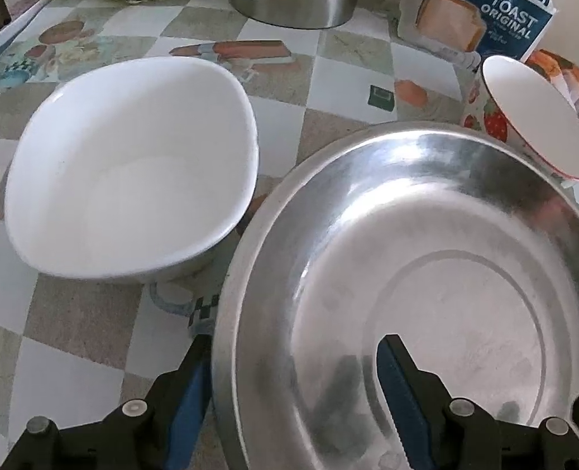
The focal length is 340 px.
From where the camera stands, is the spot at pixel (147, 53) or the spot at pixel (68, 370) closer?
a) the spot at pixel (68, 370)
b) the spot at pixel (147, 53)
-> a
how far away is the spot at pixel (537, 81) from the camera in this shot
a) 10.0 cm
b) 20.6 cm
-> b
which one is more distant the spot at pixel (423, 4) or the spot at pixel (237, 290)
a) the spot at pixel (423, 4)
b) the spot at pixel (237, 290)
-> a
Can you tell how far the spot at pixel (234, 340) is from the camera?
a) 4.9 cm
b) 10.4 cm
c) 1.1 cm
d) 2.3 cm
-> b
